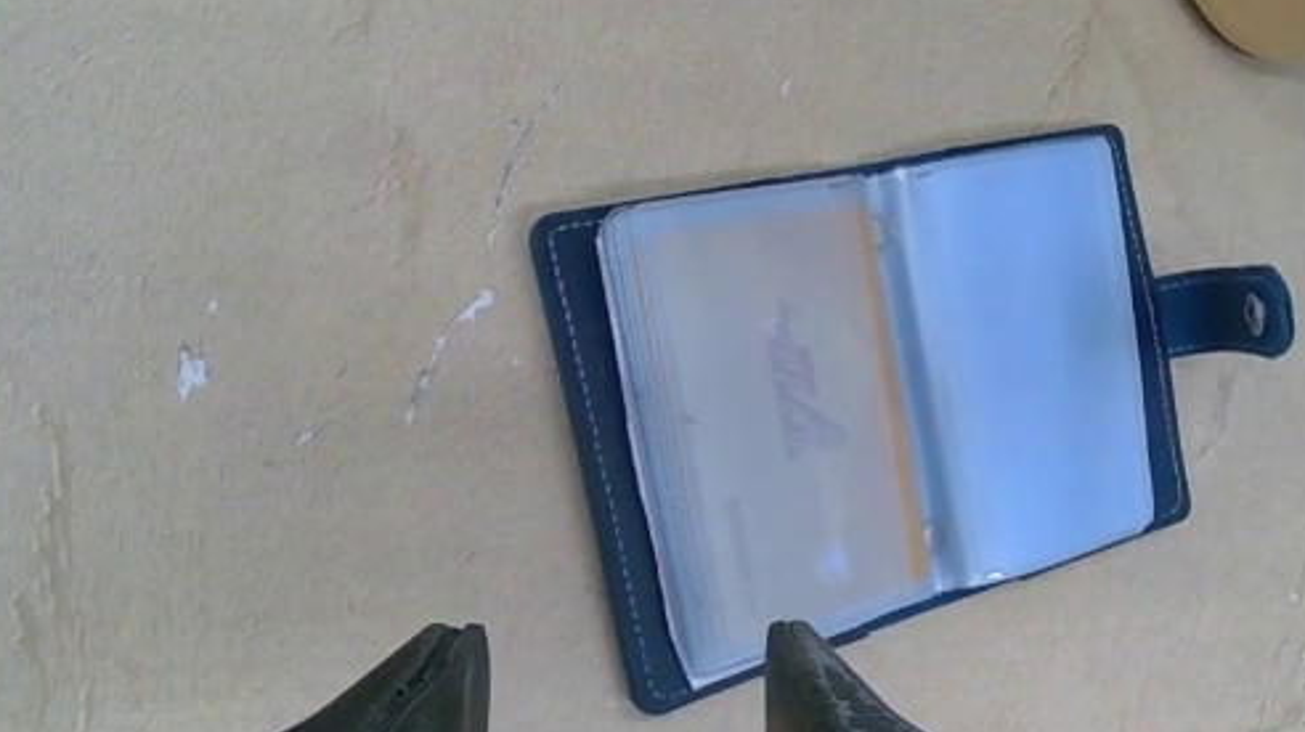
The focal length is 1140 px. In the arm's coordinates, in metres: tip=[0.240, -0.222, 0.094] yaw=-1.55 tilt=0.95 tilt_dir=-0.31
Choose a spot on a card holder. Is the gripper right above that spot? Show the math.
Card holder: pixel (873, 340)
Spot straight below the gripper: (466, 603)
Error right in the image: about 0.087 m
Error up in the image: about 0.056 m
Image right, in the arm's axes = (cos(yaw), sin(yaw)) = (cos(-1.55), sin(-1.55)) = (0.021, -1.000)
Image up, in the arm's axes = (-sin(yaw), cos(yaw)) = (1.000, 0.021)
Move = error right * image right + error up * image up = 0.087 * (0.021, -1.000) + 0.056 * (1.000, 0.021) = (0.058, -0.086) m
Goal = tip + move = (0.240, -0.222) + (0.058, -0.086) = (0.298, -0.308) m
Length of the move = sqrt(0.058^2 + (-0.086)^2) = 0.104 m
Lined up (within 0.02 m)? 0.104 >= 0.02, so no
